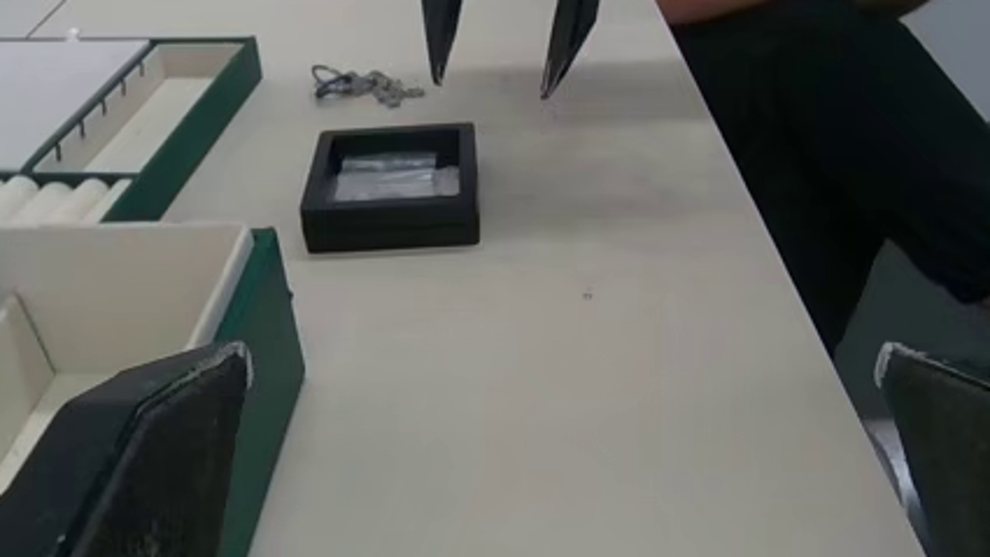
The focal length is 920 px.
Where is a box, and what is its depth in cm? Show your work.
Pixel: (387, 189)
Endpoints: (305, 193), (477, 183)
Size in pixels = sqrt((477 - 305)**2 + (193 - 183)**2) = 172 px
Physical size ~ 6.8 cm
Depth = focal length * physical size / size in pixels = 920 * 6.8 / 172 = 36.4 cm
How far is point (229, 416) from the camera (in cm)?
9.1
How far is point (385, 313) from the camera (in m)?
0.32
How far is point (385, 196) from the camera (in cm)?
37.7
